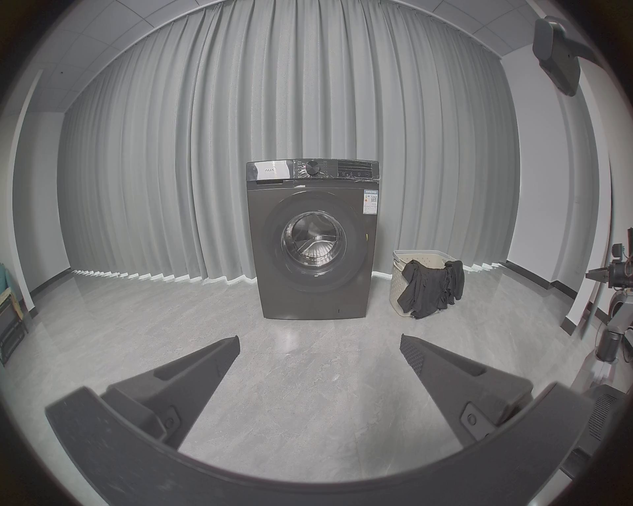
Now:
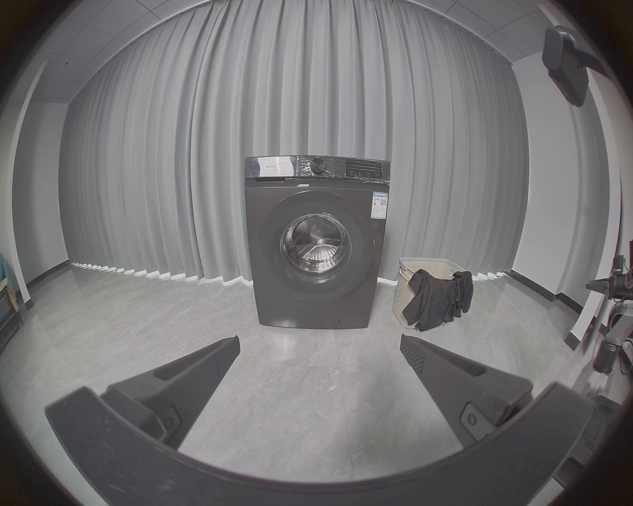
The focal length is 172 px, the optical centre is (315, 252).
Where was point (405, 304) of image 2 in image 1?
[399, 293]
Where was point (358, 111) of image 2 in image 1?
[349, 113]
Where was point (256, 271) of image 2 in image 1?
[259, 267]
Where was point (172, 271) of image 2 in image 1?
[176, 273]
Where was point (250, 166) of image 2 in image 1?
[250, 170]
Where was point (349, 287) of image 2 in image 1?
[346, 278]
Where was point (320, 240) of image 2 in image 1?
[318, 237]
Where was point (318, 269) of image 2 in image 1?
[317, 263]
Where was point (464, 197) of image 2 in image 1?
[455, 191]
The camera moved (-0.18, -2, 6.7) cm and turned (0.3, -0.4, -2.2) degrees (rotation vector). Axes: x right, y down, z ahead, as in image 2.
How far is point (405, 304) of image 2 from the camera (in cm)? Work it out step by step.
Same point in image 1: (399, 293)
Lens distortion: too large to triangulate
Depth ≈ 87.9 cm
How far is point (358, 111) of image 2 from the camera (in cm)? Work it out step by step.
Same point in image 1: (349, 113)
Lens distortion: too large to triangulate
Depth ≈ 96.3 cm
